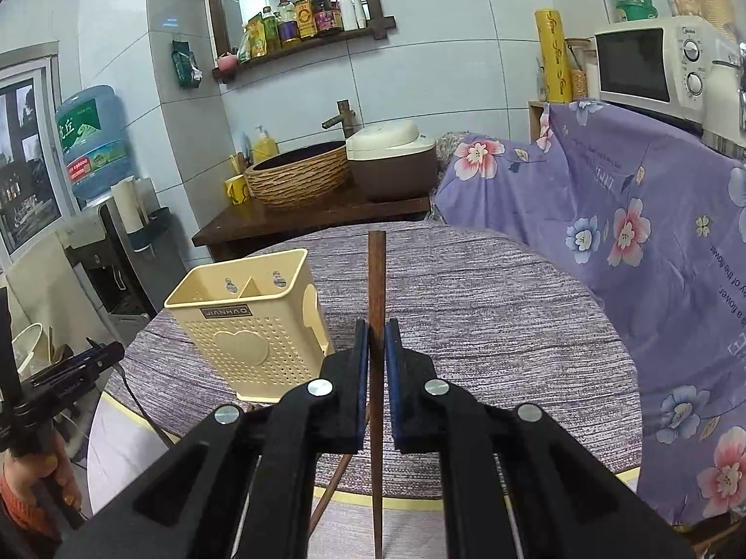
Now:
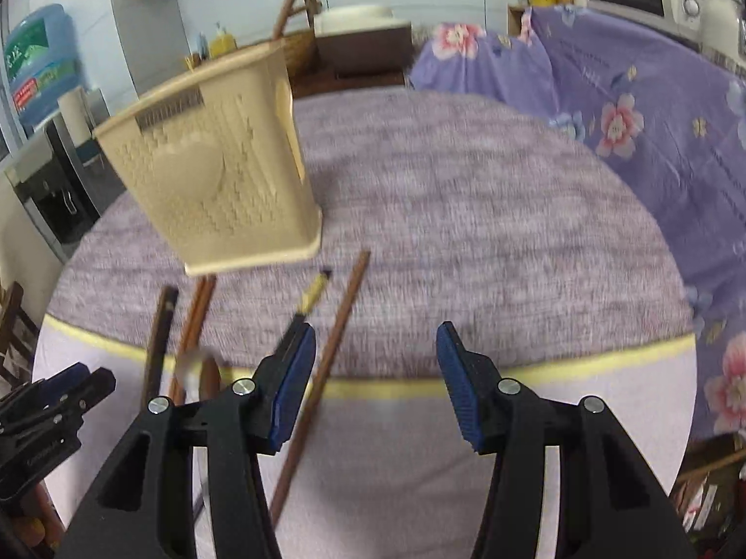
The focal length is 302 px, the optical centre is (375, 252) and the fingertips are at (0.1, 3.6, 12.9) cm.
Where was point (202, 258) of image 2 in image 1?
[250, 393]
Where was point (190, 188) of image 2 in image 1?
[242, 355]
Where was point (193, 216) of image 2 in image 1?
[245, 370]
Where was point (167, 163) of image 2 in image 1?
[225, 339]
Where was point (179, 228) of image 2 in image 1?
[233, 374]
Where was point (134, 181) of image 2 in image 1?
[199, 342]
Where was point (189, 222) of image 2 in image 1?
[241, 373]
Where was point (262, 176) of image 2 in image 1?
[296, 358]
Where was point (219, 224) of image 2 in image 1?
[264, 378]
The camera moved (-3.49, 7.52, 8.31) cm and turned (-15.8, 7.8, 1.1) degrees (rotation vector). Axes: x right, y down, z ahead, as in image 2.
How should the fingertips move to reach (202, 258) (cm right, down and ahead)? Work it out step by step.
Match in image 1: (250, 393)
Lens distortion: too large to triangulate
Depth ≈ 22.9 cm
Right of the camera ≈ -14.9 cm
Down from the camera ≈ 0.5 cm
Offset = (right, down, depth) - fingertips = (-14.9, 0.5, 22.9) - (0.1, 3.6, 12.9) = (-15.0, -3.1, 10.0) cm
Between the fingers? no
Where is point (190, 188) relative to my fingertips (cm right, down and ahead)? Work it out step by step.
Match in image 1: (242, 355)
Lens distortion: too large to triangulate
Depth ≈ 17.4 cm
Right of the camera ≈ -12.6 cm
Down from the camera ≈ -4.4 cm
Offset = (right, down, depth) - fingertips = (-12.6, -4.4, 17.4) - (0.1, 3.6, 12.9) = (-12.7, -8.0, 4.5) cm
Between the fingers? no
